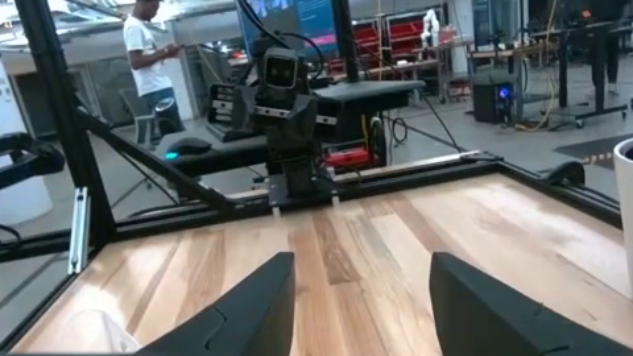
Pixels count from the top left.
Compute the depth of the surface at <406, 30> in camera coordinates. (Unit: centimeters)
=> 515
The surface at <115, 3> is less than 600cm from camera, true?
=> yes
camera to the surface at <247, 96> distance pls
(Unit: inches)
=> 23
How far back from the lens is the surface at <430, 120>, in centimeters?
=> 493
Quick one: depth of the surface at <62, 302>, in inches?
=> 24
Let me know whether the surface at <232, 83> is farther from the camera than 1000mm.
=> no
